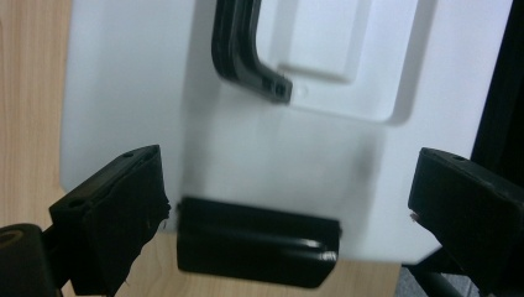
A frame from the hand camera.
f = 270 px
- Putting the black latch into the spot the lid currently occupies means moving it which way in the image, left or right?
- Left.
- Does moving the lid to the image centre require increasing its x-coordinate?
- Yes.
- Which is safer from a crop that removes the top part of the photo, the black latch or the lid?
- The black latch.
